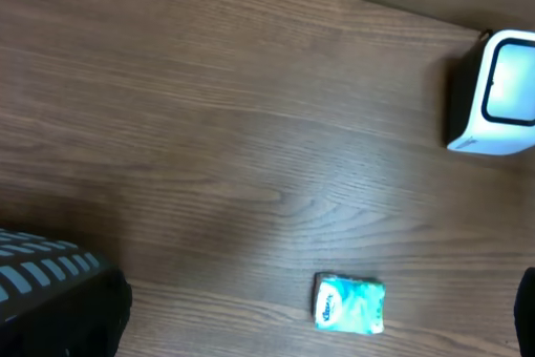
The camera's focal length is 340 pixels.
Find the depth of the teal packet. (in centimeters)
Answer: 36.3
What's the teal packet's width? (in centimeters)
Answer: 7.7
